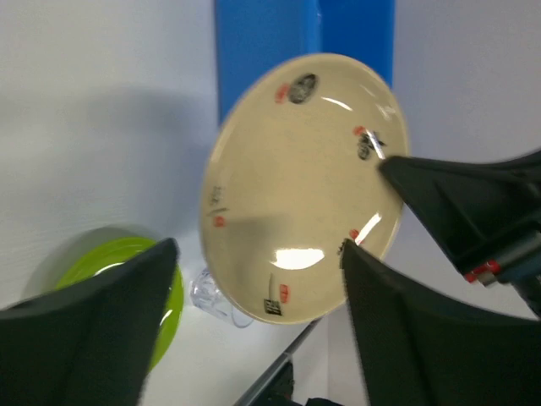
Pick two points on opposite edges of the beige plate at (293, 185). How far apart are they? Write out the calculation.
True size ≈ 14.0 cm
Edges: (288, 323), (318, 54)
Apparent size = √((318 - 288)² + (323 - 54)²) = 271 px
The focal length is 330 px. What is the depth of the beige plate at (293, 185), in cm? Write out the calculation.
Depth = focal length × true size / apparent size = 330 × 14.0 / 271 = 17.0 cm
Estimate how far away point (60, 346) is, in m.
0.07
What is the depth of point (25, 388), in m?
0.06
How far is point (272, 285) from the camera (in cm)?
18.6
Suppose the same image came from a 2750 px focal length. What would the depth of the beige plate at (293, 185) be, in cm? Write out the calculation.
Depth = focal length × true size / apparent size = 2750 × 14.0 / 271 = 142.1 cm
